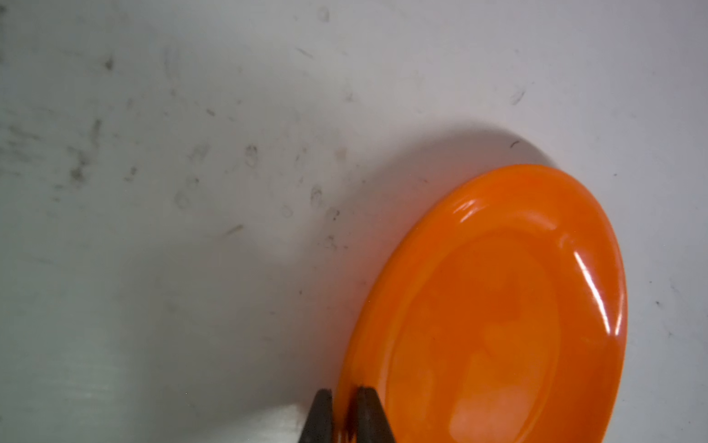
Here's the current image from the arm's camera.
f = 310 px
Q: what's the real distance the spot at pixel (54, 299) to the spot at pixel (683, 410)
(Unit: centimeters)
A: 35.5
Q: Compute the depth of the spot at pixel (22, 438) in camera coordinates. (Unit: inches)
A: 2.7
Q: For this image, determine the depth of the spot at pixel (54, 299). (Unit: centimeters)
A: 6.9
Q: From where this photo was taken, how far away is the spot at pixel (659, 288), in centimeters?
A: 18.7
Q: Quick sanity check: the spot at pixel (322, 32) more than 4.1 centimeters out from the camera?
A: yes
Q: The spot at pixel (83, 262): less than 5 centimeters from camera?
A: no
